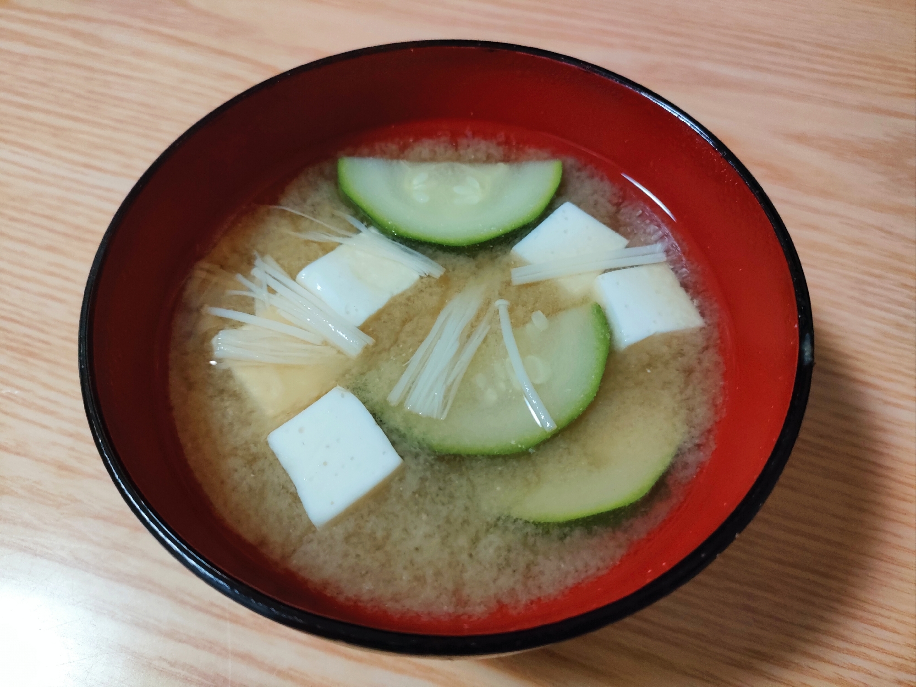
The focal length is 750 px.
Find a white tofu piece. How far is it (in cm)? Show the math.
Position in the image: (333, 454)
Opposite edges: (326, 522), (337, 387)
Size in the image = √((337 - 326)² + (522 - 387)²) = 135 px
True size ≈ 2.3 cm
Distance = focal length × true size / size in the image = 750 × 2.3 / 135 = 12.8 cm
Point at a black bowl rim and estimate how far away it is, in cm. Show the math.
Position in the image: (468, 640)
Opposite edges: (94, 436), (803, 403)
Size in the image = √((803 - 94)² + (436 - 403)²) = 710 px
True size ≈ 9.7 cm
Distance = focal length × true size / size in the image = 750 × 9.7 / 710 = 10.2 cm
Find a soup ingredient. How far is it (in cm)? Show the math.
Position in the image: (496, 391)
Opposite edges: (390, 430), (608, 349)
Size in the image = √((608 - 390)² + (430 - 349)²) = 233 px
True size ≈ 4.3 cm
Distance = focal length × true size / size in the image = 750 × 4.3 / 233 = 13.8 cm
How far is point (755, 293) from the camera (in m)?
0.139
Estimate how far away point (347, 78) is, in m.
0.155
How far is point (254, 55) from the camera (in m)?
0.197
